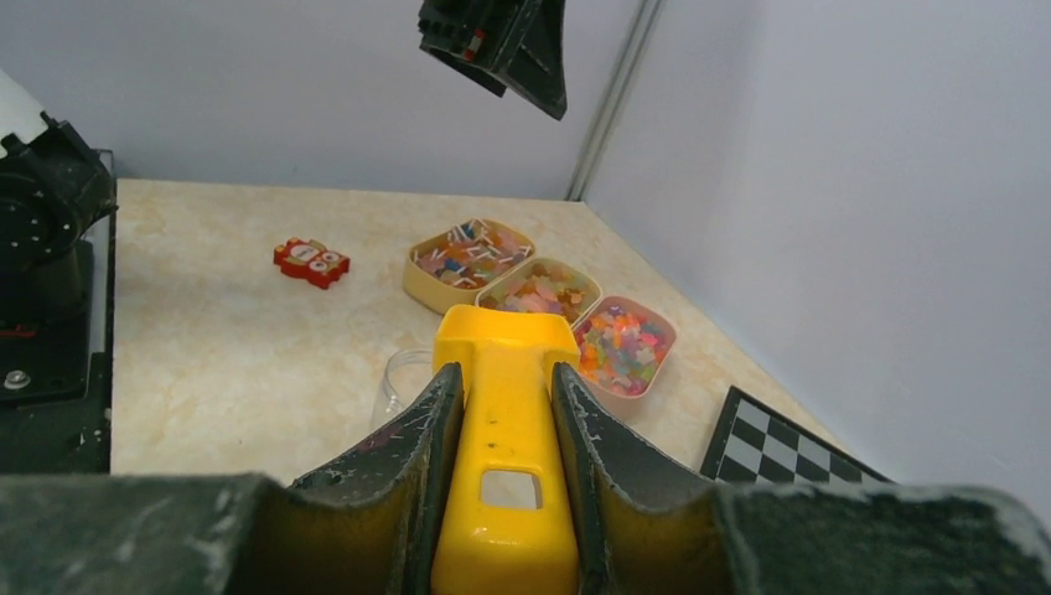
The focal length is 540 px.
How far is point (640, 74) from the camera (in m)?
0.906
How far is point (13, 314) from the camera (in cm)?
39.5
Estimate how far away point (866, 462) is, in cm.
65.1
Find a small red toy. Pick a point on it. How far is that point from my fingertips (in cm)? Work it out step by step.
Where the fingertips would meet: pixel (511, 375), depth ≈ 14.9 cm
Small red toy: pixel (304, 259), depth ≈ 57.1 cm
Forward = object depth - fingertip depth = 57.1 - 14.9 = 42.2 cm
Right of the fingertips ≈ -23.3 cm
Down from the fingertips ≈ -6.5 cm
Distance = √(forward² + right² + down²) = √(42.2² + (-23.3)² + (-6.5)²) = 48.6 cm
